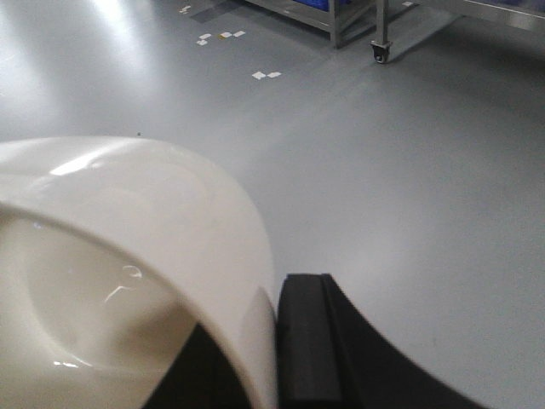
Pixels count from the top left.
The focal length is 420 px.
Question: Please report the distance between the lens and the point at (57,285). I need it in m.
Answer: 0.162 metres

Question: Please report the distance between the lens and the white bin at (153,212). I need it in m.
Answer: 0.108 metres

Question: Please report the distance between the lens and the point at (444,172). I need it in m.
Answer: 1.434 metres

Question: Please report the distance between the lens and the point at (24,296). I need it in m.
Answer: 0.164 metres

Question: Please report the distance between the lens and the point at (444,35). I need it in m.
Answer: 2.059 metres

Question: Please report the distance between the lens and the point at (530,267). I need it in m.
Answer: 1.144 metres

